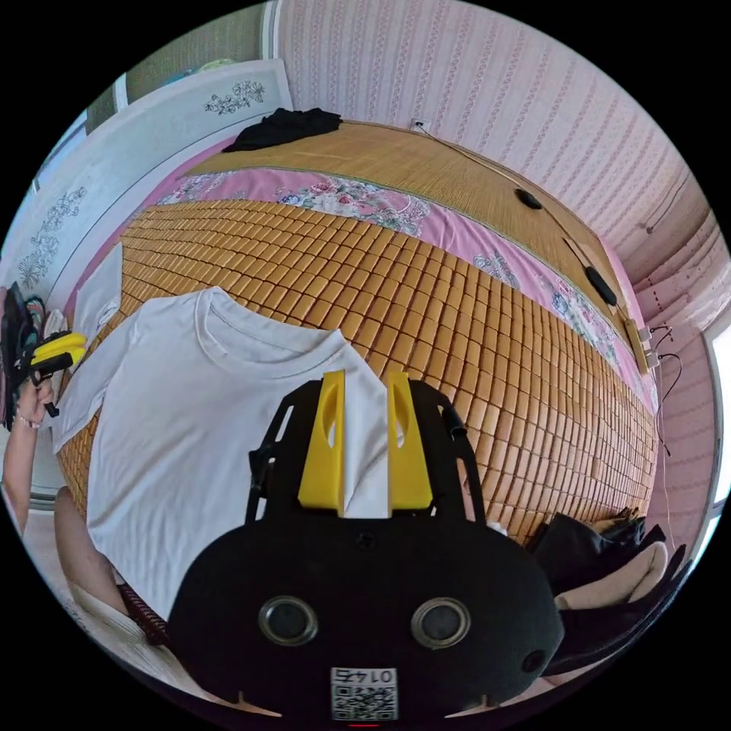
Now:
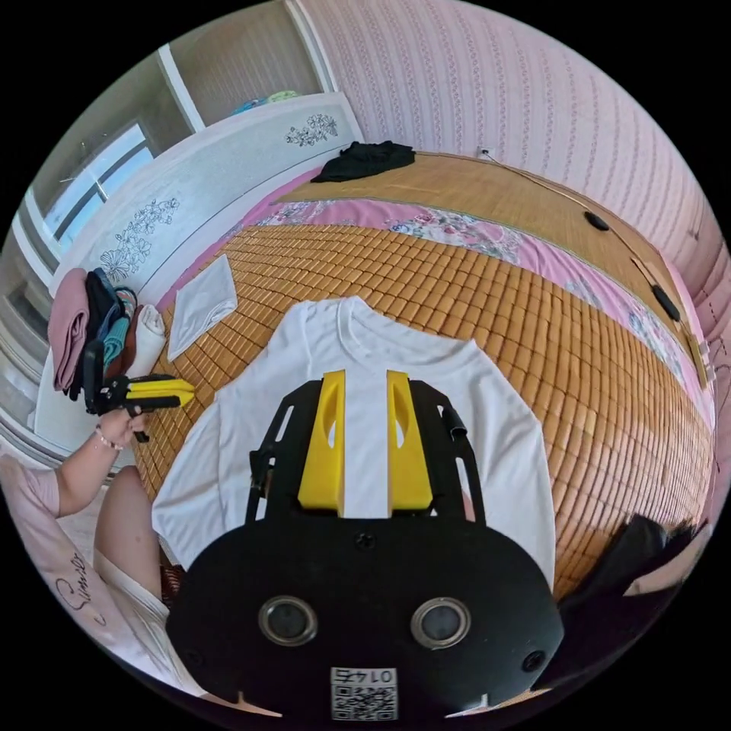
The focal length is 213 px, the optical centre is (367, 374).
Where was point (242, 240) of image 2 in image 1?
[139, 223]
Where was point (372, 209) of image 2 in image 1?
[269, 179]
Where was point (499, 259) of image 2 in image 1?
[394, 231]
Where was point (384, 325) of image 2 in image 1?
[245, 318]
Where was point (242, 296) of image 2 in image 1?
[126, 292]
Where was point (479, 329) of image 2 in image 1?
[351, 314]
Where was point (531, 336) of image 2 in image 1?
[417, 321]
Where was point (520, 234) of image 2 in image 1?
[429, 205]
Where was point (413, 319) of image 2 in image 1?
[277, 307]
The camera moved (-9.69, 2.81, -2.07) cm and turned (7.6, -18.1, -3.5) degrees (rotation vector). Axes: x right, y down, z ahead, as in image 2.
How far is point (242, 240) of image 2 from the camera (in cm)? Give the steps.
Same point in image 1: (139, 223)
Lens distortion: too large to triangulate
Estimated depth ~ 60.1 cm
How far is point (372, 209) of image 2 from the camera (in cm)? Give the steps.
Same point in image 1: (269, 179)
Lens distortion: too large to triangulate
Estimated depth ~ 50.4 cm
